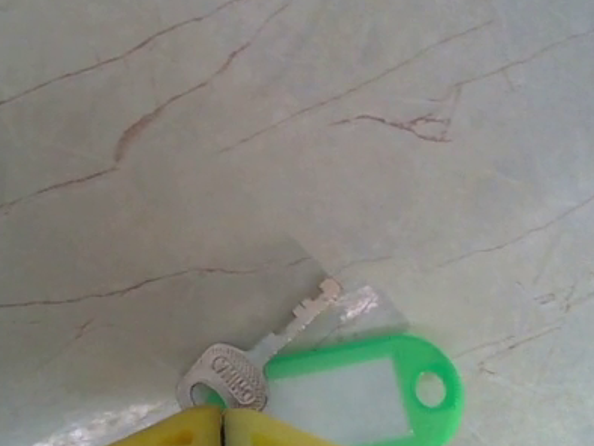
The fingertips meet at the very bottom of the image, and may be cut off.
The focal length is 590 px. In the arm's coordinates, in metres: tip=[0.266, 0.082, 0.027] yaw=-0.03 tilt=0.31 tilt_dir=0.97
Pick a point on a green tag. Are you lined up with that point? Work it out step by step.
Green tag: at (364, 400)
Going straight down, the gripper lands at: (208, 397)
Error right in the image: about 0.031 m
Error up in the image: about -0.005 m
Image right, in the arm's axes = (cos(yaw), sin(yaw)) = (cos(-0.03), sin(-0.03)) = (1.000, -0.030)
Image up, in the arm's axes = (-sin(yaw), cos(yaw)) = (0.030, 1.000)
Move = error right * image right + error up * image up = 0.031 * (1.000, -0.030) + (-0.005) * (0.030, 1.000) = (0.031, -0.006) m
Target = tip + move = (0.266, 0.082) + (0.031, -0.006) = (0.297, 0.076) m
Length of the move = sqrt(0.031^2 + (-0.006)^2) = 0.032 m
Lined up (within 0.02 m)? 0.032 >= 0.02, so no
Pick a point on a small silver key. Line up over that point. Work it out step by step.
Small silver key: at (249, 374)
Going straight down, the gripper lands at: (208, 397)
Error right in the image: about 0.008 m
Error up in the image: about 0.004 m
Image right, in the arm's axes = (cos(yaw), sin(yaw)) = (cos(-0.03), sin(-0.03)) = (1.000, -0.030)
Image up, in the arm's axes = (-sin(yaw), cos(yaw)) = (0.030, 1.000)
Move = error right * image right + error up * image up = 0.008 * (1.000, -0.030) + 0.004 * (0.030, 1.000) = (0.008, 0.004) m
Target = tip + move = (0.266, 0.082) + (0.008, 0.004) = (0.274, 0.086) m
Length of the move = sqrt(0.008^2 + 0.004^2) = 0.009 m
Lined up to begin with (within 0.02 m)? 0.009 < 0.02, so yes
